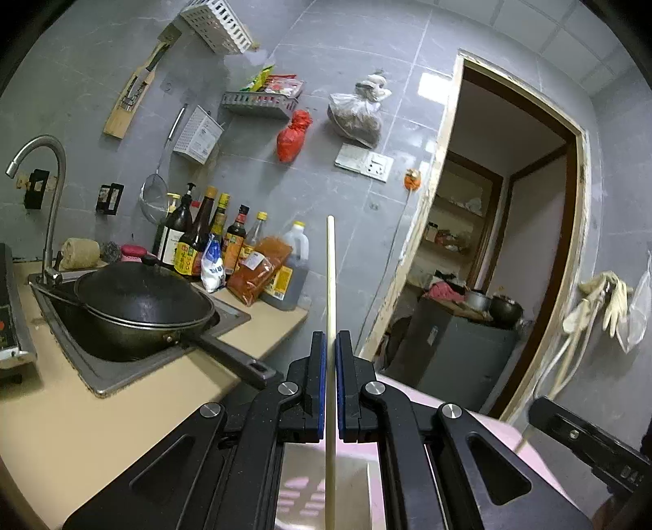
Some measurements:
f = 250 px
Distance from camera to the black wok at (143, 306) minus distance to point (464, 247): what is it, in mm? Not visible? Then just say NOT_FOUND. -1581 mm
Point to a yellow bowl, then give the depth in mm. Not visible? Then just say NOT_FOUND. NOT_FOUND
